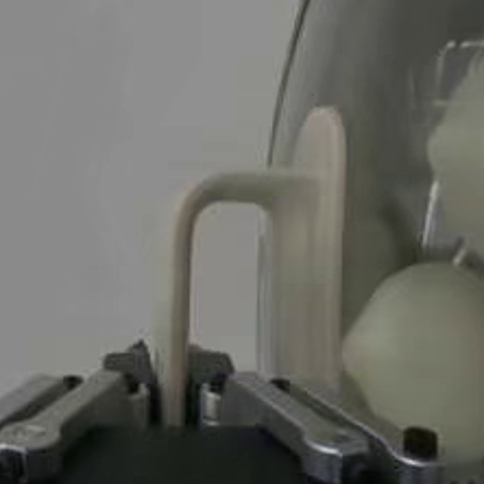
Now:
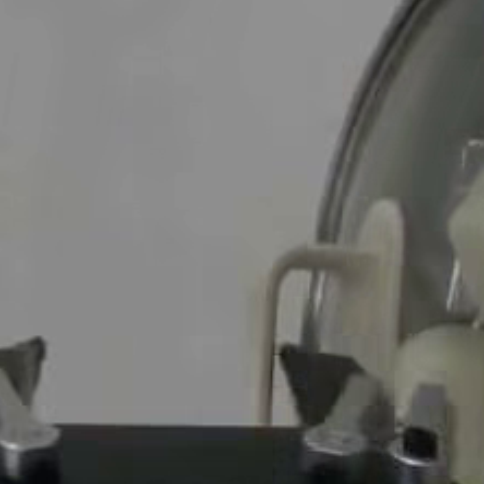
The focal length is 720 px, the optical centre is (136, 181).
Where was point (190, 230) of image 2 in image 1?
[139, 174]
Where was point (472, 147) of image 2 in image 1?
[450, 50]
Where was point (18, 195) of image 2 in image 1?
out of view
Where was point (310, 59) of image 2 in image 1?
out of view
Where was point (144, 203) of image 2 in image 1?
[86, 148]
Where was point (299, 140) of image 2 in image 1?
[252, 67]
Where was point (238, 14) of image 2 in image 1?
out of view
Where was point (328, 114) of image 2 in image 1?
[282, 36]
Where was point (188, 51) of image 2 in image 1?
out of view
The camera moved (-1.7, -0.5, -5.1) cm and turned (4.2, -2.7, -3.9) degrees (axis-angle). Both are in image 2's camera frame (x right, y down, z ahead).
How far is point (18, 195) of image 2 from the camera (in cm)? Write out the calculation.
Same point in image 1: out of view, so can't triangulate
Depth by eye ≈ 53.5 cm
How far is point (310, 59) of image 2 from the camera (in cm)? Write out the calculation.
Same point in image 1: out of view, so can't triangulate
Depth by eye ≈ 53.9 cm
